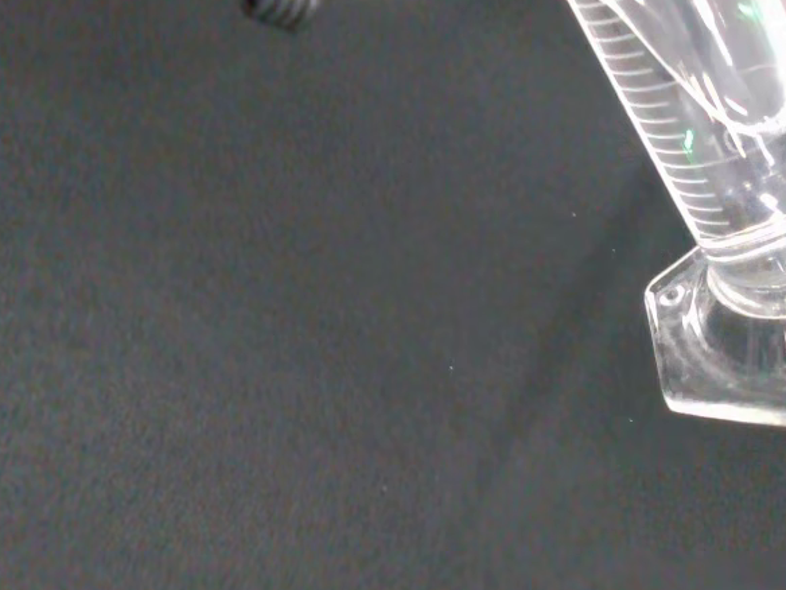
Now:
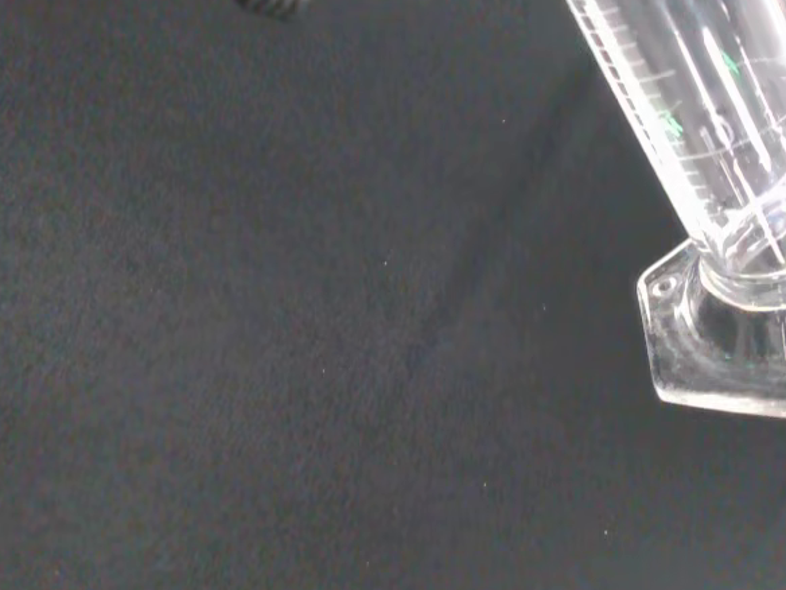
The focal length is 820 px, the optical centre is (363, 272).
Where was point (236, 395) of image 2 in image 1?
[288, 514]
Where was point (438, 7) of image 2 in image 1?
[499, 101]
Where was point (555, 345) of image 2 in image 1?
[644, 464]
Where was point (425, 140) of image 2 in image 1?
[490, 236]
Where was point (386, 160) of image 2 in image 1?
[449, 257]
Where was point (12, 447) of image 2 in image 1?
[46, 570]
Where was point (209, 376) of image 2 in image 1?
[259, 492]
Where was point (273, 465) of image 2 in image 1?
out of view
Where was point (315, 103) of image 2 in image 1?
[373, 197]
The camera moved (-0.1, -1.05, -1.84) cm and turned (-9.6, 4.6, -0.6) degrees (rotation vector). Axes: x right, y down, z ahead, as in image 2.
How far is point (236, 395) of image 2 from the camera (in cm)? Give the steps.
In image 1: (288, 514)
Lens distortion: small
Without the rotation = (288, 514) rotated by (9.6, -4.6, 0.6) degrees = (223, 371)
Disparity in y = 371 - 395 = -24 px
Pixels from centre = 371 - 272 = 99 px
Depth = (focal length * move down - pixels from centre * move ahead) / disparity = (820 * (-1.05) - 99 * (-1.84)) / (-24) = (-861 - (-182.16)) / (-24) = -678.84 / (-24) = 28.3 cm
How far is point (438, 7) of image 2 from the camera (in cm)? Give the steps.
In image 1: (499, 101)
Lens distortion: small
Without the rotation = (499, 101) rotated by (9.6, -4.6, 0.6) degrees = (440, -45)
Disparity in y = -45 - 7 = -52 px
Pixels from centre = -45 - 272 = -317 px
Depth = (focal length * move down - pixels from centre * move ahead) / disparity = (820 * (-1.05) - (-317) * (-1.84)) / (-52) = (-861 - 583.28) / (-52) = -1444.28 / (-52) = 27.8 cm
